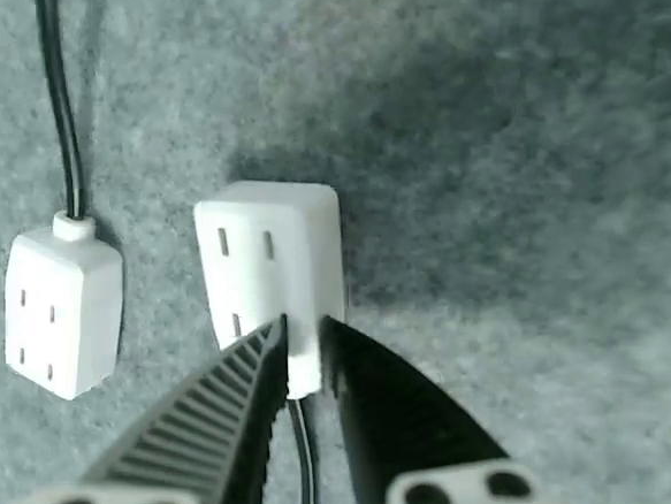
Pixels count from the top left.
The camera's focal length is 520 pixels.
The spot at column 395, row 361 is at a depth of 11 centimeters.
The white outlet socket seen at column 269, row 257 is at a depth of 14 centimeters.
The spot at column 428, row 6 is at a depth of 12 centimeters.
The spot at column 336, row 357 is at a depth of 12 centimeters.
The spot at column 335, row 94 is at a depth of 14 centimeters.
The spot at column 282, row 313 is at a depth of 13 centimeters.
